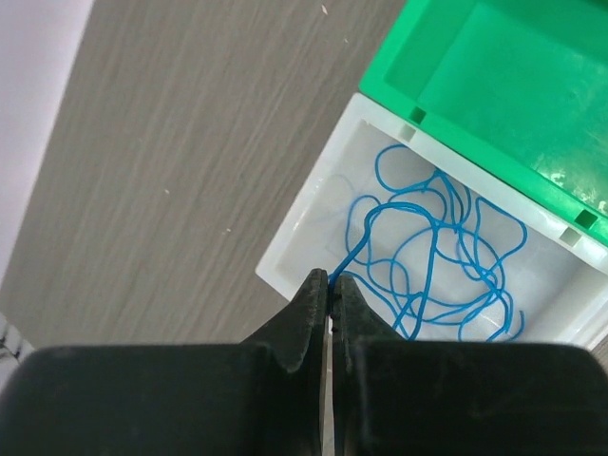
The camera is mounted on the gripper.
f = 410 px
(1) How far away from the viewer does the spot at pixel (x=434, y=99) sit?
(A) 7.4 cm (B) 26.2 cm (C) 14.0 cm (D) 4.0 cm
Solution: B
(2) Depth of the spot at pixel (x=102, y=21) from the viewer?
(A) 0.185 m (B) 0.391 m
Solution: B
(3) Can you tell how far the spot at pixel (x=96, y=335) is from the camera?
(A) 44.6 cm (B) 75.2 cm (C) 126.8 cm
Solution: A
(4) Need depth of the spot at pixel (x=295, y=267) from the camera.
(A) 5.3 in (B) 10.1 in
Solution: B
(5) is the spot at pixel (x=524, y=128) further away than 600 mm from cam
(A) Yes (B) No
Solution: B
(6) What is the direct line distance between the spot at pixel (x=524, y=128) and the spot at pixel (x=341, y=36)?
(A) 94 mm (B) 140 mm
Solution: B
